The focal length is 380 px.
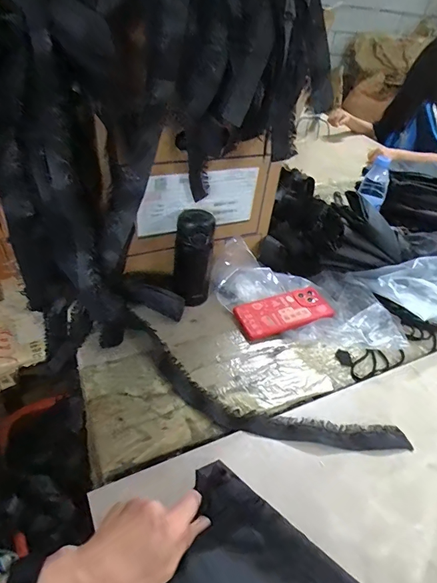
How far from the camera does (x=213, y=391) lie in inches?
20.99

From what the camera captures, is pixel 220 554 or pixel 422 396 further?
pixel 422 396

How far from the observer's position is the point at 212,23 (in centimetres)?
42.9

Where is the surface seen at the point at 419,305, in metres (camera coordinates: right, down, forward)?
(0.325, 0.023, 0.619)

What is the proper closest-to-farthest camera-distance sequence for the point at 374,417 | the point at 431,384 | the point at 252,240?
the point at 374,417
the point at 431,384
the point at 252,240

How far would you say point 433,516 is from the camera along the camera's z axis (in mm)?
418

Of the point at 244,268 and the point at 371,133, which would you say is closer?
the point at 244,268

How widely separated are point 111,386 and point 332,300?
39.7 centimetres

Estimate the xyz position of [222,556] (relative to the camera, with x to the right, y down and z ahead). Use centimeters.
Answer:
(0.3, 24.5, 35.7)

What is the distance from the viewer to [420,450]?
479mm

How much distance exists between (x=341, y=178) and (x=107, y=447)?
98.5cm

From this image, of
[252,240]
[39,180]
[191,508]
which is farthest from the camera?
[252,240]

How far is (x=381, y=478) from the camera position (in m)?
0.45

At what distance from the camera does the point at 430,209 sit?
35.38 inches

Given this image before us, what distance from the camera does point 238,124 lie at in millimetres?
504

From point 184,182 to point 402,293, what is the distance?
15.58 inches

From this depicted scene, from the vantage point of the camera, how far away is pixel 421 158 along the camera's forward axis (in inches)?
46.16

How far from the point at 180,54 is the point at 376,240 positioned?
443mm

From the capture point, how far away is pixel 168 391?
0.53 metres

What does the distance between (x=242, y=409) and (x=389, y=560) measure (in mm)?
219

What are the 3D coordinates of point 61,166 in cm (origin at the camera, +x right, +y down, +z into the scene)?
(-18.6, -14.8, 45.8)

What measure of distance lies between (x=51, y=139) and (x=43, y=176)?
0.08 metres

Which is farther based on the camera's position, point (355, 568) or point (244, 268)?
point (244, 268)
